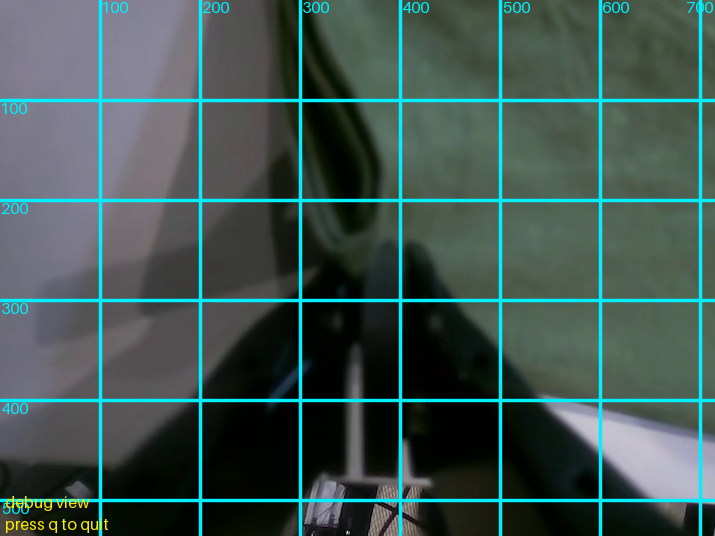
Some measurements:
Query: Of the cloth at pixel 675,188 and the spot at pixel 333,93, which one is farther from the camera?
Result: The cloth at pixel 675,188.
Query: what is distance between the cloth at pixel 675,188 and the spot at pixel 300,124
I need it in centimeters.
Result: Roughly 11.9 cm.
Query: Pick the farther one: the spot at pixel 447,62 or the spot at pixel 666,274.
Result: The spot at pixel 666,274.
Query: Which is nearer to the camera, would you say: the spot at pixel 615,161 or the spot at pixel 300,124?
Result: The spot at pixel 300,124.
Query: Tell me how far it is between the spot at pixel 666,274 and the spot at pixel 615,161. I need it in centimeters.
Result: Roughly 3.9 cm.
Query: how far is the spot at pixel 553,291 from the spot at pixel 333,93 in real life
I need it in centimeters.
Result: Roughly 7.9 cm.
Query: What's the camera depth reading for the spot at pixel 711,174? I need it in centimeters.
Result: Roughly 17.3 cm.
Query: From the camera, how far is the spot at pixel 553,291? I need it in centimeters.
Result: Roughly 15.0 cm.
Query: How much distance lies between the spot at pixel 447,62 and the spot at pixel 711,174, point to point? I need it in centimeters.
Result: Roughly 9.8 cm.
